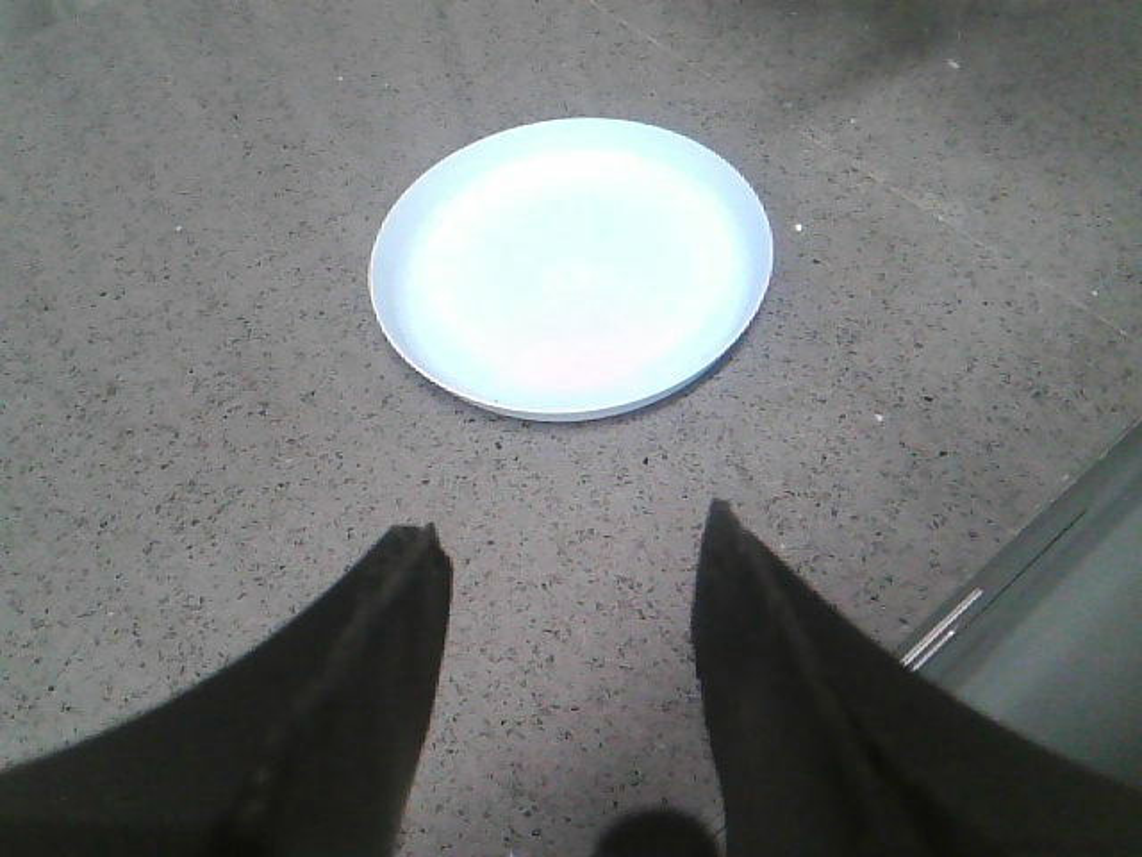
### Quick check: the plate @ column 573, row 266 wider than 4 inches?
yes

